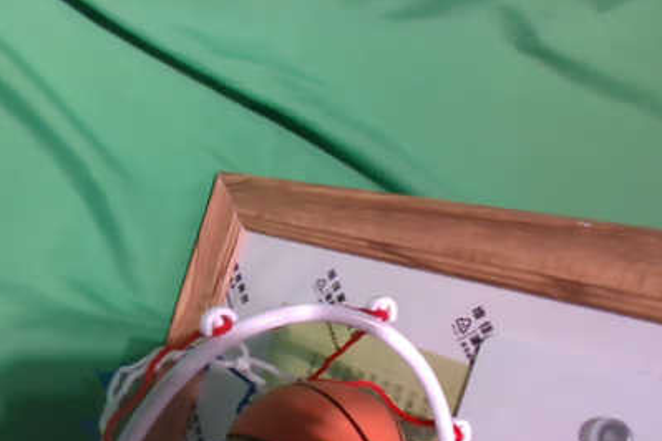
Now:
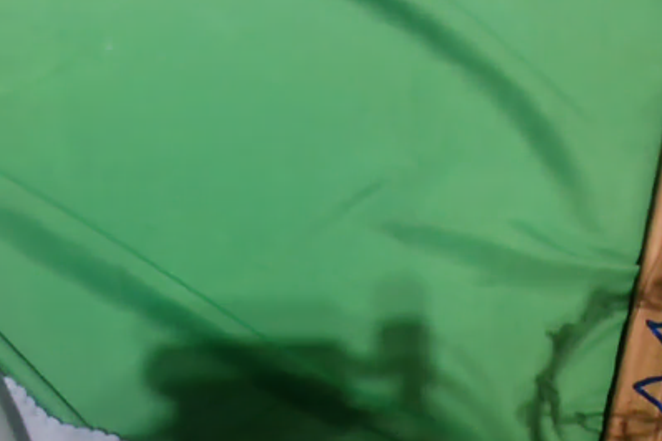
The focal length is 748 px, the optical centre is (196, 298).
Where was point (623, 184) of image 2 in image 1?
[162, 252]
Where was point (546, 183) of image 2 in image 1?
[94, 241]
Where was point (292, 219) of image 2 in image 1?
out of view
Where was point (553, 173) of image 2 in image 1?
[101, 233]
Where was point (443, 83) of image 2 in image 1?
[5, 138]
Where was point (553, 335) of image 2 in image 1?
[90, 376]
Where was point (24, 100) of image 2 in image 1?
out of view
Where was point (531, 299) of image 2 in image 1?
[73, 342]
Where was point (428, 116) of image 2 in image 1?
out of view
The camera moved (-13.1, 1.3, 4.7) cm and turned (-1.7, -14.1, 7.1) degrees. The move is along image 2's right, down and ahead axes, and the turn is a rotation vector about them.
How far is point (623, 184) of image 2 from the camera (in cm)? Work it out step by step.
Same point in image 1: (162, 252)
Lens distortion: small
Corrected for the turn = (162, 252) rotated by (1.7, 14.1, -7.1) degrees = (341, 222)
Disparity in x = 341 - 623 = -282 px
Pixels from centre = 341 - 196 = 145 px
Depth = (focal length · move right - pixels from centre · move ahead) / disparity = (748 · (-13.1) - 145 · 4.7) / (-282) = (-9798.8 - 681.5) / (-282) = -10480.3 / (-282) = 37.2 cm
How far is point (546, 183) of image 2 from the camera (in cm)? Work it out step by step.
Same point in image 1: (94, 241)
Lens distortion: small
Corrected for the turn = (94, 241) rotated by (1.7, 14.1, -7.1) degrees = (271, 220)
Disparity in x = 271 - 546 = -275 px
Pixels from centre = 271 - 196 = 75 px
Depth = (focal length · move right - pixels from centre · move ahead) / disparity = (748 · (-13.1) - 75 · 4.7) / (-275) = (-9798.8 - 352.5) / (-275) = -10151.3 / (-275) = 36.9 cm
